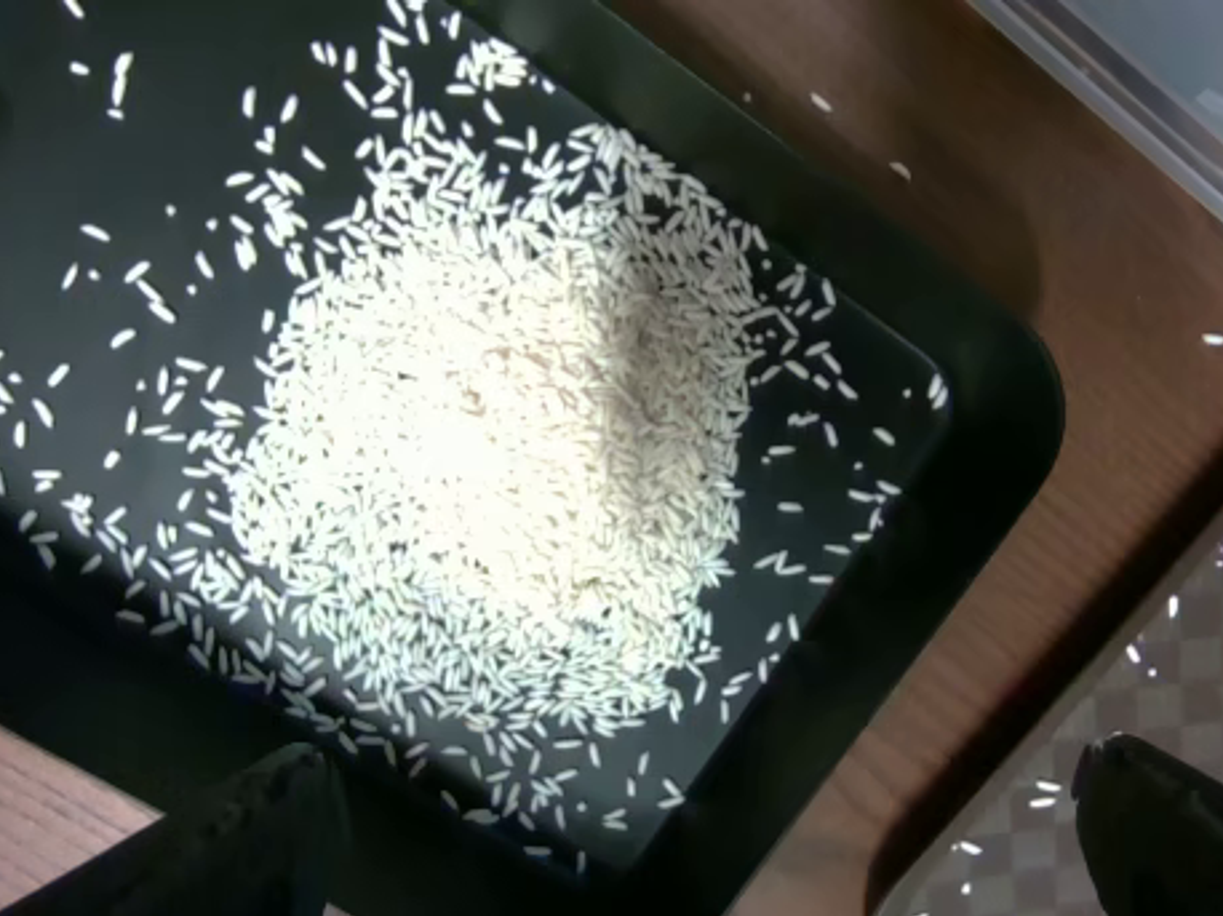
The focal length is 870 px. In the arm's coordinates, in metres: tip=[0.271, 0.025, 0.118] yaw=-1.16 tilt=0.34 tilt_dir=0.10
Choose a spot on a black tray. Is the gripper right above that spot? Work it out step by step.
Black tray: pixel (100, 695)
Spot straight below the gripper: (648, 553)
Gap right in the image ≈ -0.125 m
Gap up in the image ≈ -0.029 m
Image right, in the arm's axes = (cos(yaw), sin(yaw)) = (cos(-1.16), sin(-1.16)) = (0.399, -0.917)
Image up, in the arm's axes = (-sin(yaw), cos(yaw)) = (0.917, 0.399)
Move = gap right × image right + gap up × image up = -0.125 × (0.399, -0.917) + (-0.029) × (0.917, 0.399) = (-0.076, 0.103) m
New position = tip + move = (0.271, 0.025) + (-0.076, 0.103) = (0.195, 0.128) m
Distance to move = √((-0.076)² + 0.103²) = 0.128 m
Lined up (within 0.02 m)? 0.128 ≥ 0.02, so no
